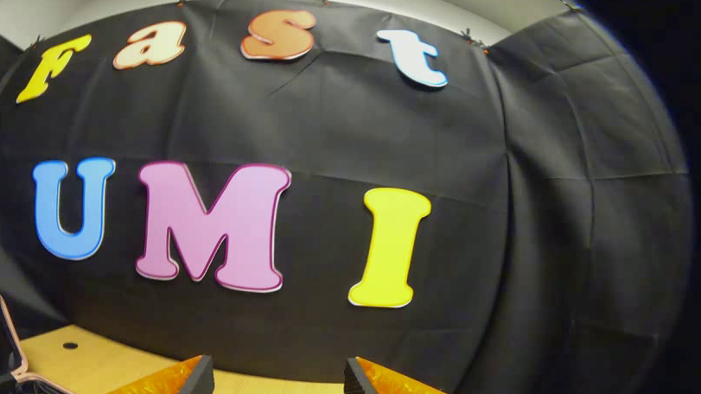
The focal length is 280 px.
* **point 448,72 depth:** 29.9 in
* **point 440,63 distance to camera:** 30.1 in
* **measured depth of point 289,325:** 21.9 in
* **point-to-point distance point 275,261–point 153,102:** 22.9 in
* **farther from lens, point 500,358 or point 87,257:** point 500,358
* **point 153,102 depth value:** 22.3 in
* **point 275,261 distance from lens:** 22.2 in
